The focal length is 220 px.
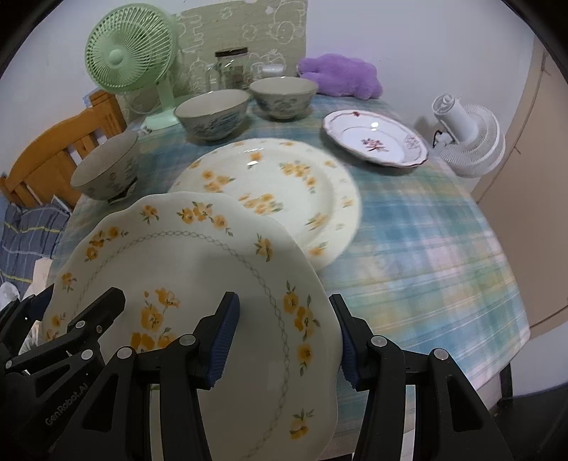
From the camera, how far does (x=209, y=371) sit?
6.4cm

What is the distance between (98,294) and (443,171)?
1.607 ft

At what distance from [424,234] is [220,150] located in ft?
0.894

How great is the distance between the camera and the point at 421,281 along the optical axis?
0.190 meters

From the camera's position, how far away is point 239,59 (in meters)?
0.324

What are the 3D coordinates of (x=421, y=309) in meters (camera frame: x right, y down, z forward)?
(0.135, 0.064, 0.174)

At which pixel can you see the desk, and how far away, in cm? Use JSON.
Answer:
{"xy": [426, 248], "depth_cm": 21.0}

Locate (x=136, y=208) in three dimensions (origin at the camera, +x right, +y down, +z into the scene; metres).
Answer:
(-0.108, -0.025, 0.135)

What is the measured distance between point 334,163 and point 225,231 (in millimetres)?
164

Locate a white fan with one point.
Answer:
(469, 142)

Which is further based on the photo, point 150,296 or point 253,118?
point 253,118

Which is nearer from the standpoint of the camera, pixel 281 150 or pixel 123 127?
pixel 281 150

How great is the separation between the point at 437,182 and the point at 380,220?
0.160 m

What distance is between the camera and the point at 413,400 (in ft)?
0.413

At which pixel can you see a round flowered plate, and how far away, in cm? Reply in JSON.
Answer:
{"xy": [284, 177], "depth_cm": 25.4}

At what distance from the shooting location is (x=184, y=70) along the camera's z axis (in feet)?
1.312

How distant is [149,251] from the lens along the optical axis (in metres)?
0.137

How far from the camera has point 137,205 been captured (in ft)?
0.441

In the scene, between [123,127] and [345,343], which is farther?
[123,127]

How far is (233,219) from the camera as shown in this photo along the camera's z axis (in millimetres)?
129
